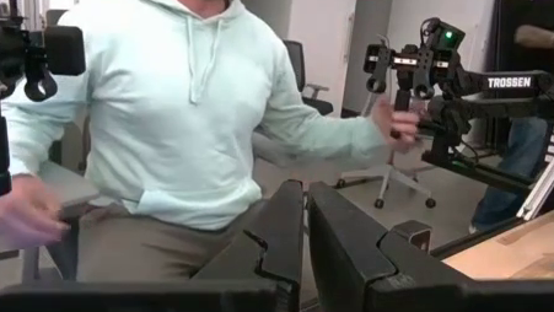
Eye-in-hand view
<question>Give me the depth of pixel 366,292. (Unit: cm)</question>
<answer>Around 6.0 cm.</answer>
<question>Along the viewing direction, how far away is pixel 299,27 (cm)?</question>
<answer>Around 412.5 cm.</answer>
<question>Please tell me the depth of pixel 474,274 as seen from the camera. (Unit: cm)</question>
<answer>Around 47.8 cm.</answer>
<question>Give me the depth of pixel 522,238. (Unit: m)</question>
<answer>Around 0.583 m.</answer>
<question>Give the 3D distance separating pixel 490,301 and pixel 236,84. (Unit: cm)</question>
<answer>Around 65.4 cm.</answer>
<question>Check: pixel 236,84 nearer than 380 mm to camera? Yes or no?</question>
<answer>No.</answer>
